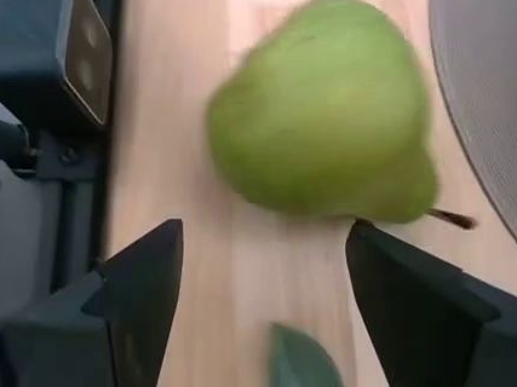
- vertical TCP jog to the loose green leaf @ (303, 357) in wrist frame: 59 millimeters down
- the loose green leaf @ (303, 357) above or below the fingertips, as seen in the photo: below
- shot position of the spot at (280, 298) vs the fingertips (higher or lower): lower
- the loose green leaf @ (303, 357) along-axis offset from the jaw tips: 13 millimeters
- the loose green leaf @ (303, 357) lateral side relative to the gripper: right
